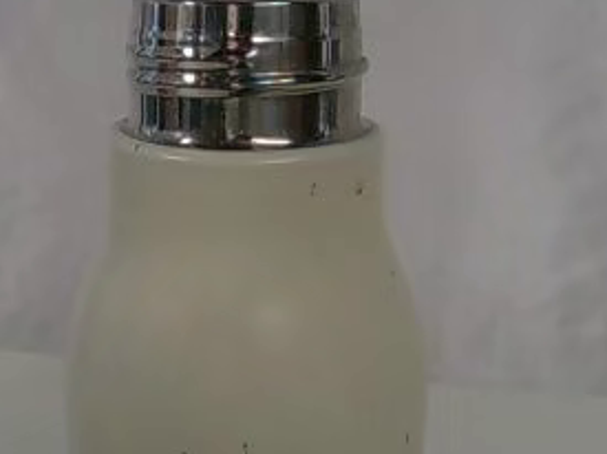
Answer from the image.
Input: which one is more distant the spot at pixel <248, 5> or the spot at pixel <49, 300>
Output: The spot at pixel <49, 300>
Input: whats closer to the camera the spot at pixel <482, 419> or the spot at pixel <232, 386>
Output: The spot at pixel <232, 386>
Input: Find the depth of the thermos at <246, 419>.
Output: Approximately 128 mm
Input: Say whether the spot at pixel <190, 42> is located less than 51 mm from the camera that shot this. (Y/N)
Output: N
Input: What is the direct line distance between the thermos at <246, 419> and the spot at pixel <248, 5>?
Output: Approximately 60 mm
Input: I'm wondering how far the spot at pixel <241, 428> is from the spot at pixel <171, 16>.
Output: Approximately 61 mm
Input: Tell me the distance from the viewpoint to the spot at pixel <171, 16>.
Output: Approximately 125 mm
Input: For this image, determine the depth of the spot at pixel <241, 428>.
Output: Approximately 128 mm
